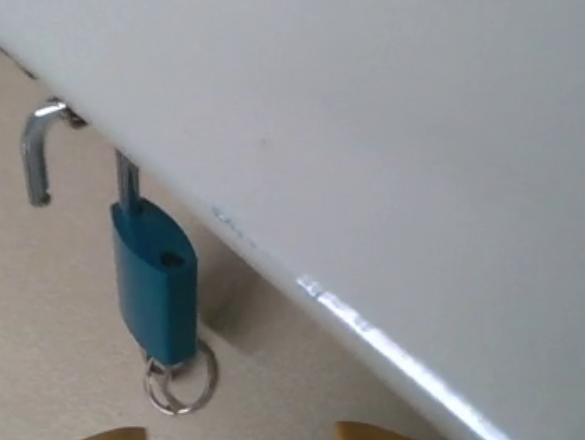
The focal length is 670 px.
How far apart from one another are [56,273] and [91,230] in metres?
0.015

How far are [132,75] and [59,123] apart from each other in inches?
4.97

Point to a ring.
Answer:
(177, 385)

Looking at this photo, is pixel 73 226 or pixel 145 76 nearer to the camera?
pixel 145 76

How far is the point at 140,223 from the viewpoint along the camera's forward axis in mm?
121

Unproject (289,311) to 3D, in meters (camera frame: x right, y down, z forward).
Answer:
(-0.001, 0.019, 0.141)

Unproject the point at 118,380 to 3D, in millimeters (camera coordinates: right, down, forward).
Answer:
(-40, 37, 151)

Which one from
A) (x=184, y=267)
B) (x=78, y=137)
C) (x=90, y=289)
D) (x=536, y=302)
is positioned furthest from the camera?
(x=78, y=137)

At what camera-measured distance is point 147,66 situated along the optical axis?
0.238ft

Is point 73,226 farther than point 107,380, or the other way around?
point 73,226

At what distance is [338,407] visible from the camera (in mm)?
130

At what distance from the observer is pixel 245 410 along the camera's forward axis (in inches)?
5.39

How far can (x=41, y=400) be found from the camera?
157 mm

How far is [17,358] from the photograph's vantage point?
16.4 cm

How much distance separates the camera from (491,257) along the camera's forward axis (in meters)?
0.058

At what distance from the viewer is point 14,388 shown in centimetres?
16.1

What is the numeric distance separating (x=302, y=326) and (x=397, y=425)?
0.027 meters

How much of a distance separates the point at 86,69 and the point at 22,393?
0.112 m
